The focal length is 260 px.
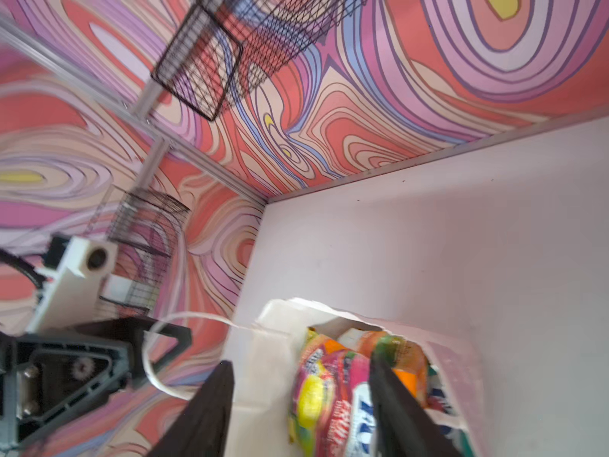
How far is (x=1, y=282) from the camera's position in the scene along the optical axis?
49.8cm

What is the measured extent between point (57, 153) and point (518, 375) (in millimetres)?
940

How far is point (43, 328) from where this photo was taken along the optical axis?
0.193m

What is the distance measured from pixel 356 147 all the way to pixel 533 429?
20.59 inches

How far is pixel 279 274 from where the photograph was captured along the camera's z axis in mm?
722

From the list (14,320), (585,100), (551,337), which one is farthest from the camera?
(14,320)

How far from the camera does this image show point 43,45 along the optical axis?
55.6 cm

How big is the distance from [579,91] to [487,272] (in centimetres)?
28.5

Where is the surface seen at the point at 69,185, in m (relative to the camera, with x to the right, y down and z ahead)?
(-0.556, -0.095, 0.586)

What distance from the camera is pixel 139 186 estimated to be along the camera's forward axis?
67.4 centimetres

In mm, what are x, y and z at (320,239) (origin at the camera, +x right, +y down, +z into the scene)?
(39, 26, 664)

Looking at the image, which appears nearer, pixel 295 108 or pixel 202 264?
pixel 295 108

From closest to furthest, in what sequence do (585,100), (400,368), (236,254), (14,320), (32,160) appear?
(400,368) → (585,100) → (14,320) → (32,160) → (236,254)

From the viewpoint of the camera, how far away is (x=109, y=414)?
0.606 metres

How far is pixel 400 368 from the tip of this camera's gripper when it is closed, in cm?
10.2

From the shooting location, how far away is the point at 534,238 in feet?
1.225

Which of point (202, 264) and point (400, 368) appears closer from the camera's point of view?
point (400, 368)

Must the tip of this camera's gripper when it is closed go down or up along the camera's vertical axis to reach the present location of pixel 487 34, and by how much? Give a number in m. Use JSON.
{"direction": "up", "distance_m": 0.304}

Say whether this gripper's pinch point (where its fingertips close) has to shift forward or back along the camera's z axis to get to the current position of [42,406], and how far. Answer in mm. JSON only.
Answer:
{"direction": "forward", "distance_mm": 75}

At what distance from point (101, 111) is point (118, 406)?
70.0 centimetres

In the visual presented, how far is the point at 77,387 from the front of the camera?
0.186 m

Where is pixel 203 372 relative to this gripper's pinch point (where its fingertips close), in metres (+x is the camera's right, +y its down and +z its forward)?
(-0.305, 0.359, 0.673)

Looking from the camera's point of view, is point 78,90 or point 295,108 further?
point 78,90

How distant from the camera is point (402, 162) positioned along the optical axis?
1.965 feet

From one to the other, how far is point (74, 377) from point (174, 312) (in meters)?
0.594

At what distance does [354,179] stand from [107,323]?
0.588 m

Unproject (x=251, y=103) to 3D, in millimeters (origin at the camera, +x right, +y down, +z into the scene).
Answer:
(-123, -270, 584)
